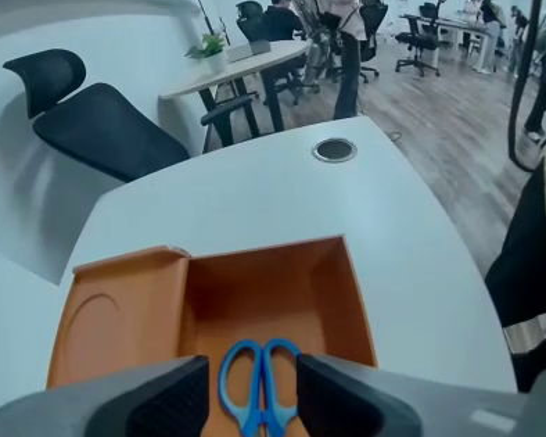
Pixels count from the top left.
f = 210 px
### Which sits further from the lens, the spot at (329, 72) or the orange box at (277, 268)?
spot at (329, 72)

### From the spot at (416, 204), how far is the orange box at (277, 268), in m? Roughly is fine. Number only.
0.18

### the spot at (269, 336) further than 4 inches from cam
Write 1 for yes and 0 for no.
1

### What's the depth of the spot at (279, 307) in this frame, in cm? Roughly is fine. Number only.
17

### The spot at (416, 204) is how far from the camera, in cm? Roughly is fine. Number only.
22

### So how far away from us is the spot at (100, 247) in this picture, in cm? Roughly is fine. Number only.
30

